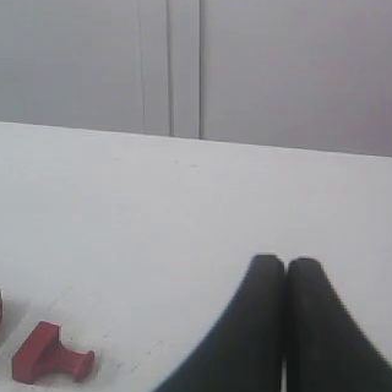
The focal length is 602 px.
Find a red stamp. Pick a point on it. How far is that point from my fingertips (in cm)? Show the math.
Where the fingertips would meet: pixel (283, 299), depth ≈ 12.0 cm
Red stamp: pixel (50, 357), depth ≈ 48.4 cm
Ahead = object depth − fingertip depth = 48.4 − 12.0 = 36.4 cm
Right of the fingertips ≈ -18.6 cm
Down from the fingertips ≈ 14.1 cm
Distance = √(ahead² + right² + down²) = √(36.4² + (-18.6)² + 14.1²) = 43.2 cm
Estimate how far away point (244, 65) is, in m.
1.046
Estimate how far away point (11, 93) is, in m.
1.143
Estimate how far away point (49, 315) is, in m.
0.540
